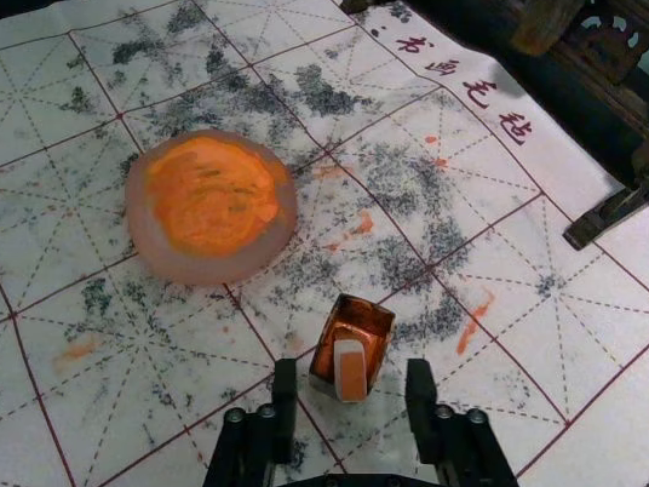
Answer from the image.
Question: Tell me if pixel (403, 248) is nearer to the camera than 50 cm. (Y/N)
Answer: Y.

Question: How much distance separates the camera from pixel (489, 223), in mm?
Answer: About 281 mm.

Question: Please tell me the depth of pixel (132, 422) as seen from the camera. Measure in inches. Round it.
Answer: About 9 in.

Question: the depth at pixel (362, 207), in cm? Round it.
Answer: About 28 cm.

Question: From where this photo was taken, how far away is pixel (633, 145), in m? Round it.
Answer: About 0.32 m.

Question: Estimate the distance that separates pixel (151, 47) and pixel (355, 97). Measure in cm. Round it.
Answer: About 16 cm.

